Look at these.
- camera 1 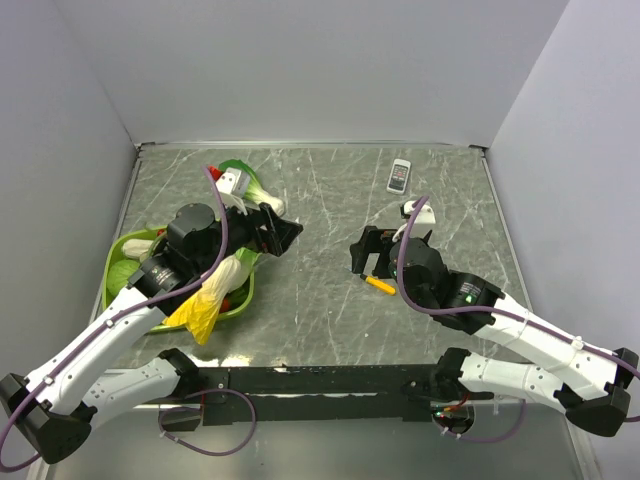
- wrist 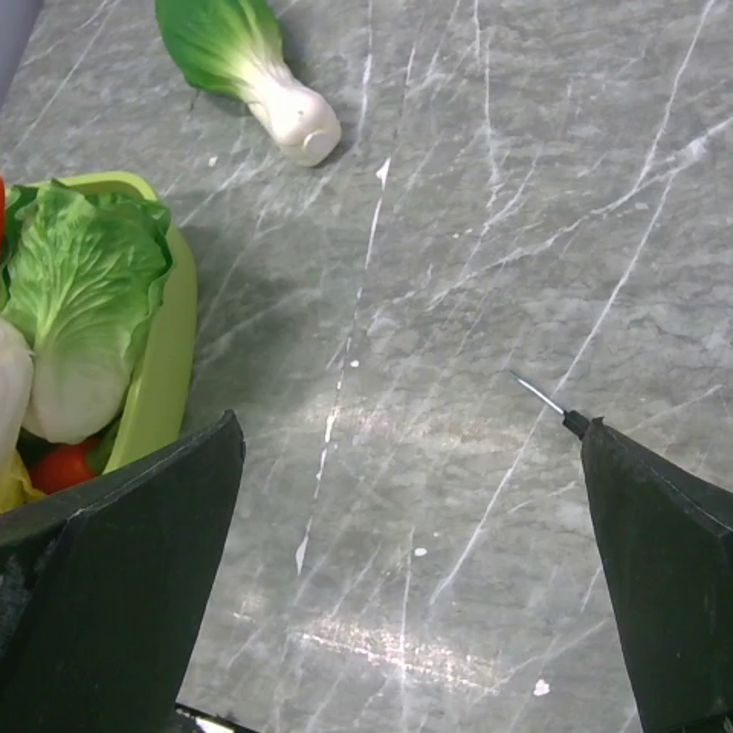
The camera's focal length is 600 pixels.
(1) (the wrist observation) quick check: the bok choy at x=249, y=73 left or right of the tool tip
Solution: The bok choy at x=249, y=73 is positioned to the gripper's left.
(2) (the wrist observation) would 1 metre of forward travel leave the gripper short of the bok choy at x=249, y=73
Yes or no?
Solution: no
